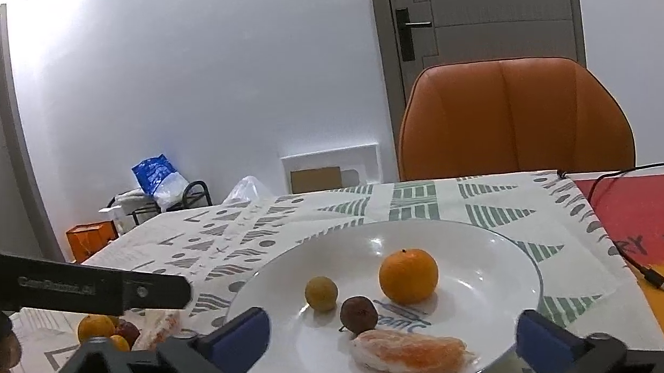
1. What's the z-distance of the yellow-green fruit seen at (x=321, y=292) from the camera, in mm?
287 mm
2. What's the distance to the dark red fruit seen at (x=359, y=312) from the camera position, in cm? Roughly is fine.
26 cm
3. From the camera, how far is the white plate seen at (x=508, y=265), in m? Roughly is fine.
0.27 m
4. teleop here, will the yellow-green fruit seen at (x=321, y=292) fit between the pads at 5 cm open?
Yes
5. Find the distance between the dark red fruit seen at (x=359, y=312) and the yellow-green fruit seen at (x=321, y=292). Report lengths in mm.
41 mm
